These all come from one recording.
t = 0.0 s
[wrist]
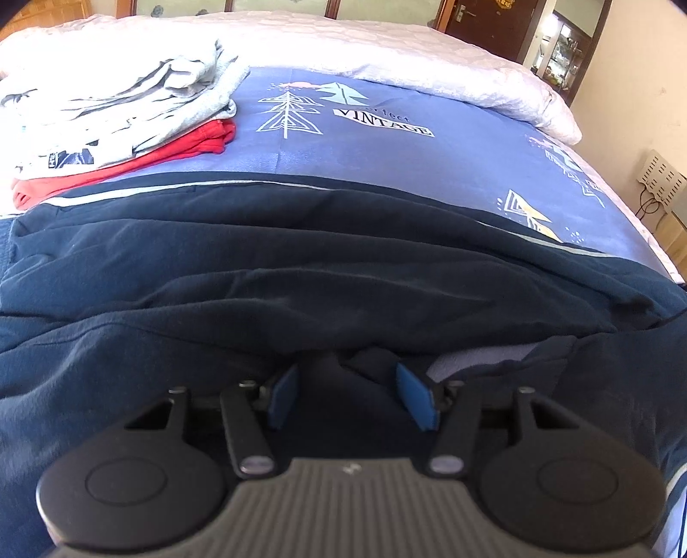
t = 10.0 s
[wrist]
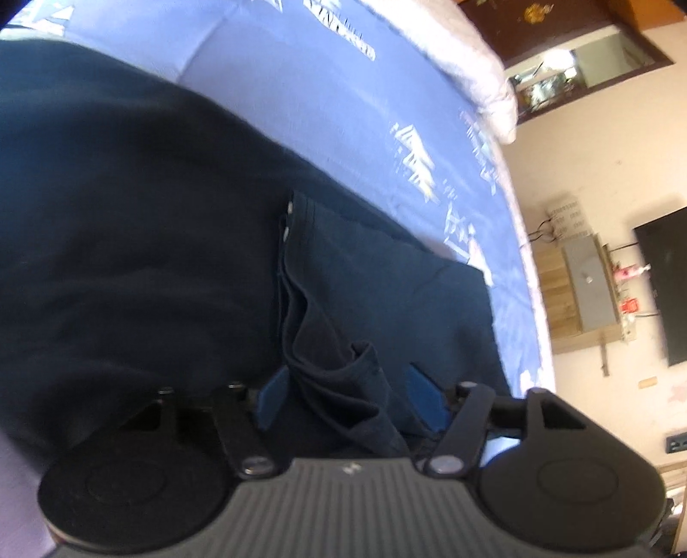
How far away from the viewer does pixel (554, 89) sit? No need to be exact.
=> roughly 1944 mm
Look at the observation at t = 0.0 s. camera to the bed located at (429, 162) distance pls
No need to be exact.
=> roughly 376 mm
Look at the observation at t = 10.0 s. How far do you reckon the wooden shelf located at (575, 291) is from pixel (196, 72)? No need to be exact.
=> roughly 1313 mm
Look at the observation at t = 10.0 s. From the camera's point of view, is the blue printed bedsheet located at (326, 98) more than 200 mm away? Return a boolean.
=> true
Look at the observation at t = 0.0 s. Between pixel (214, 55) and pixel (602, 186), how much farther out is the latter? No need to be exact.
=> roughly 394 mm
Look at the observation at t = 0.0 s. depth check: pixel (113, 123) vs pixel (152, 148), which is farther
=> pixel (152, 148)
